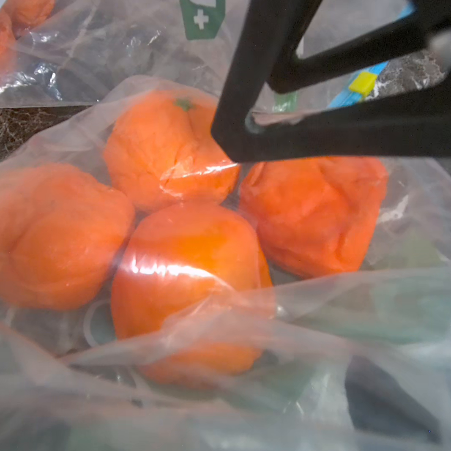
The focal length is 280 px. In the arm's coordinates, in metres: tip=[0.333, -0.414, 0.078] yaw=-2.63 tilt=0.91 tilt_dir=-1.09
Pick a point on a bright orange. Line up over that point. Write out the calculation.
Bright orange: pixel (312, 201)
Spot straight below the gripper: (205, 362)
Offset right in the picture: about 0.046 m
Offset up in the picture: about 0.061 m
Picture right, in the arm's axes = (cos(yaw), sin(yaw)) = (cos(-2.63), sin(-2.63)) = (-0.872, -0.490)
Picture up, in the arm's axes = (-sin(yaw), cos(yaw)) = (0.490, -0.872)
Move = offset right * picture right + offset up * picture up = 0.046 * (-0.872, -0.490) + 0.061 * (0.490, -0.872) = (-0.010, -0.076) m
Target = tip + move = (0.333, -0.414) + (-0.010, -0.076) = (0.323, -0.490) m
Distance to move = sqrt((-0.010)^2 + (-0.076)^2) = 0.077 m
Lined up already (within 0.02 m)? 0.077 >= 0.02, so no
